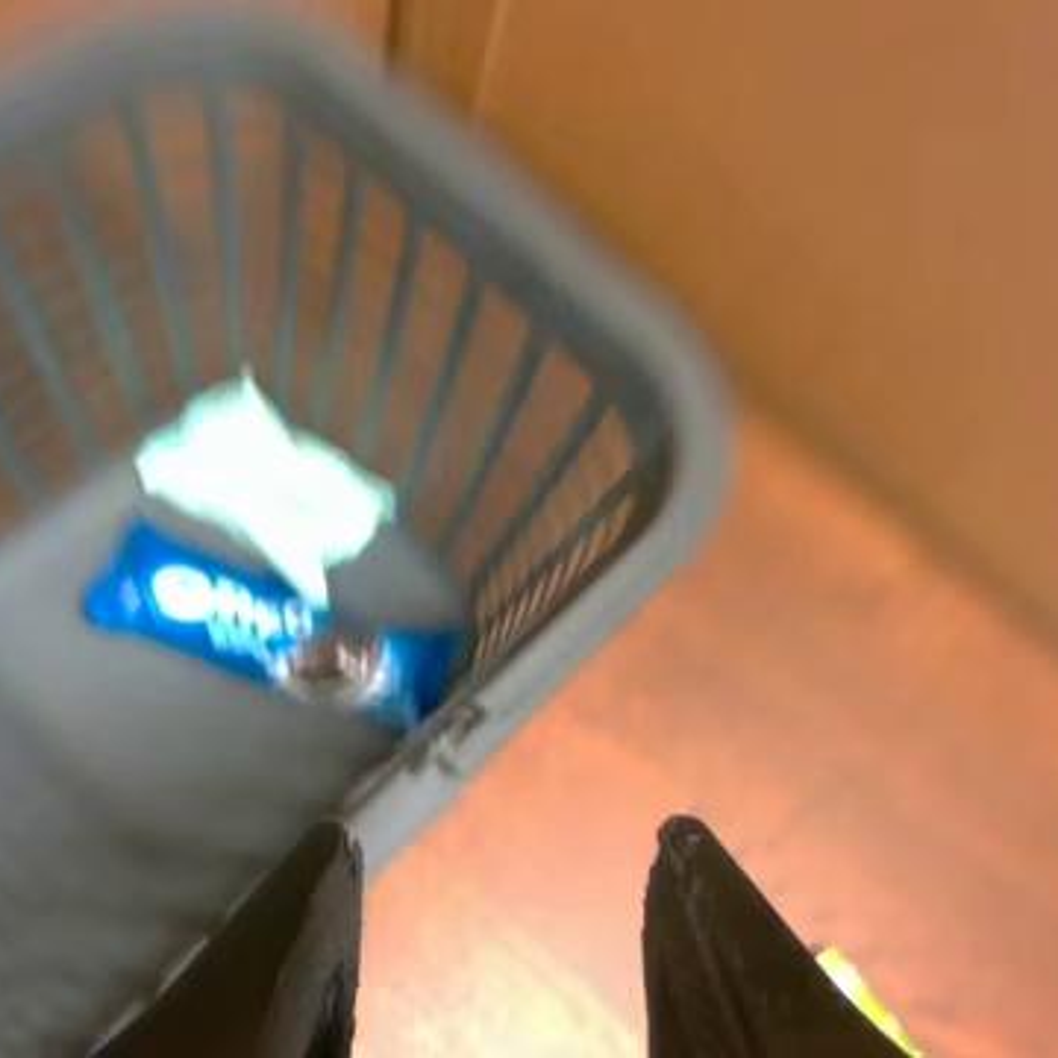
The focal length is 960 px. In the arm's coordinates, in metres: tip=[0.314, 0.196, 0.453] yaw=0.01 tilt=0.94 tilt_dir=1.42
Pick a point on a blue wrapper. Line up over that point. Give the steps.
Blue wrapper: at (174, 598)
Where the gripper would land: (298, 978)
Gap right in the image ≈ -0.084 m
Gap up in the image ≈ 0.181 m
Image right, in the arm's axes = (cos(yaw), sin(yaw)) = (cos(0.01), sin(0.01)) = (1.000, 0.010)
Image up, in the arm's axes = (-sin(yaw), cos(yaw)) = (-0.010, 1.000)
Move = gap right × image right + gap up × image up = -0.084 × (1.000, 0.010) + 0.181 × (-0.010, 1.000) = (-0.086, 0.180) m
Target = tip + move = (0.314, 0.196) + (-0.086, 0.180) = (0.228, 0.376) m
Length of the move = √((-0.086)² + 0.180²) = 0.199 m
Already lined up (within 0.02 m)? 0.199 ≥ 0.02, so no
